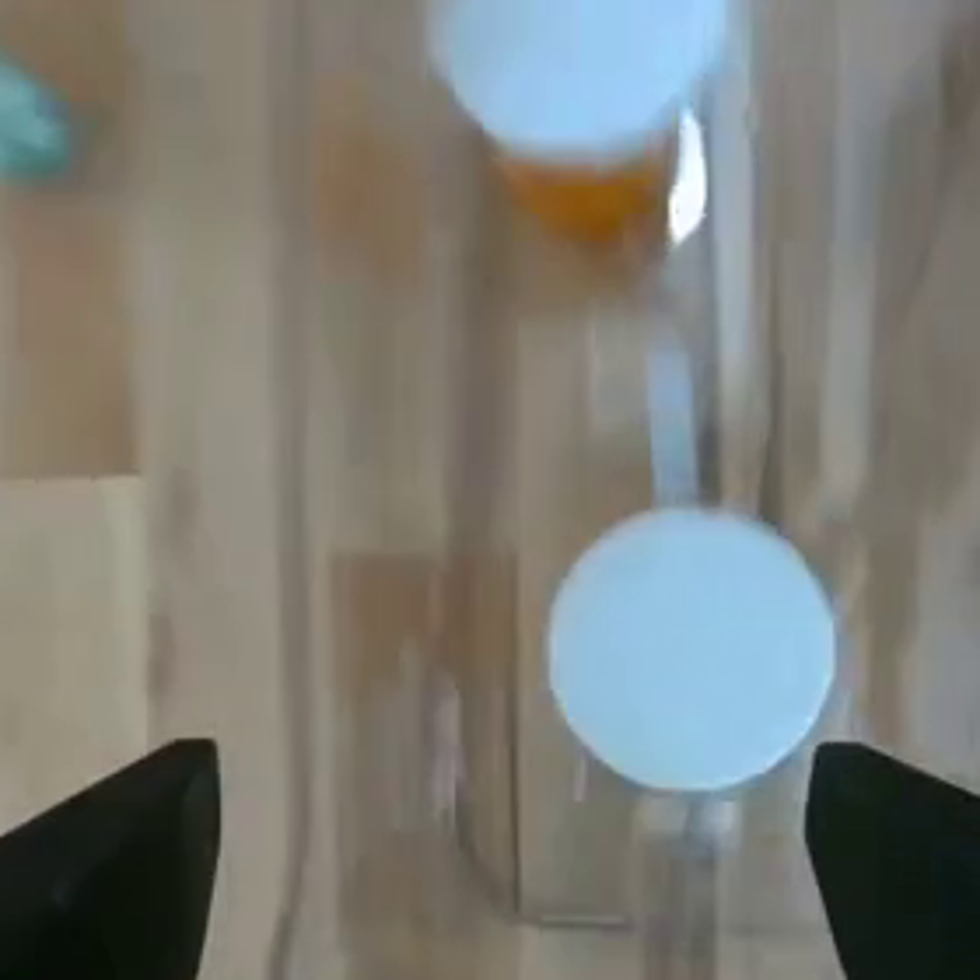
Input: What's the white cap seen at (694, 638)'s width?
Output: About 1.7in across.
